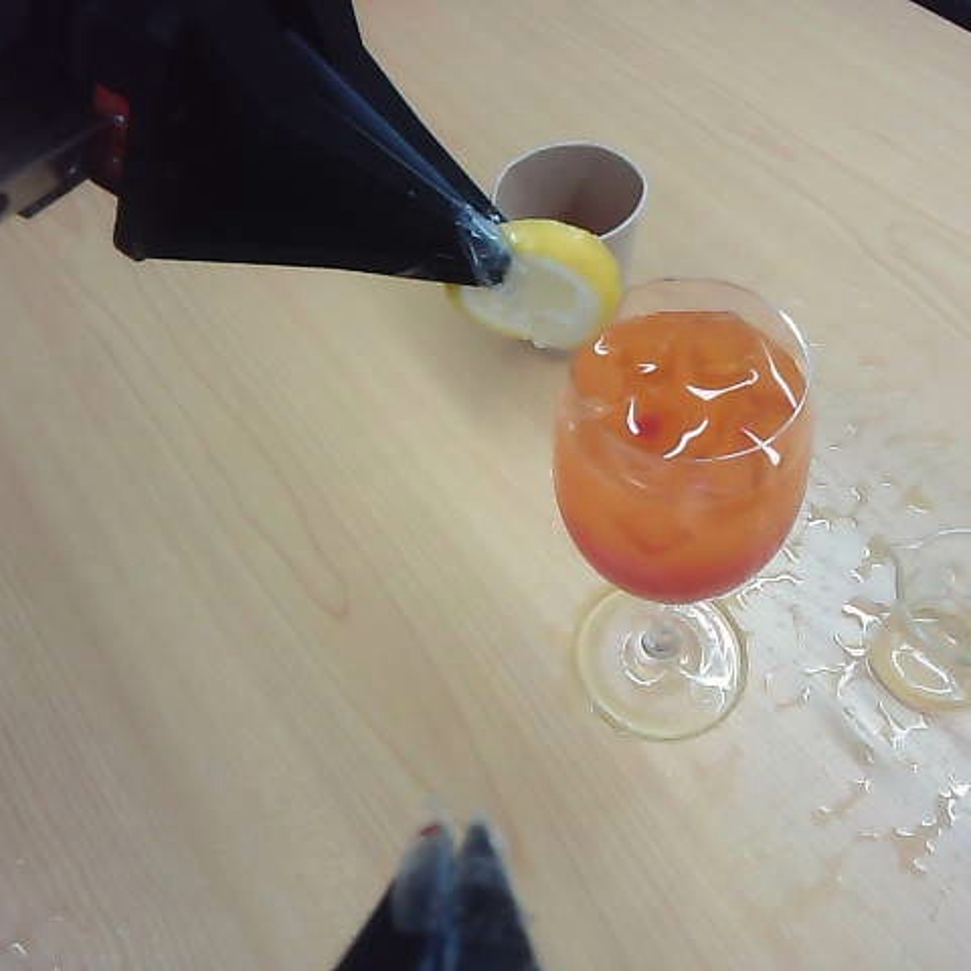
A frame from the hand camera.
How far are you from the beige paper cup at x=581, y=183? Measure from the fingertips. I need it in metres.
~0.427 m.

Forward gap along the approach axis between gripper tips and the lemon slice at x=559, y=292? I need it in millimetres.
~151 mm.

